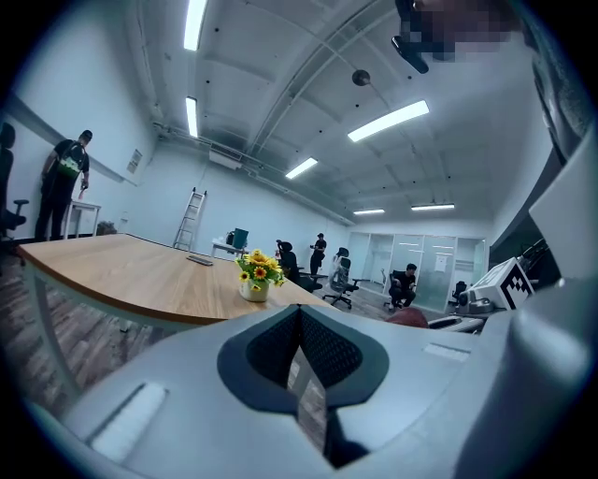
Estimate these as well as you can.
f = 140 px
- depth reading for the point at [339, 154] (feet): 11.8
- distance from the point at [405, 238] to the point at [410, 246] (feet): 1.3
- the point at [307, 237] / the point at [266, 131] distance (feet): 12.9
- less depth (the point at [307, 237] vs the point at [266, 131]): point at [266, 131]
- sensor-to-point at [405, 238] distance (feet): 15.2
- the point at [410, 246] depth (from camera) (feet): 14.4
- camera-to-point at [398, 212] distance (feet): 16.9
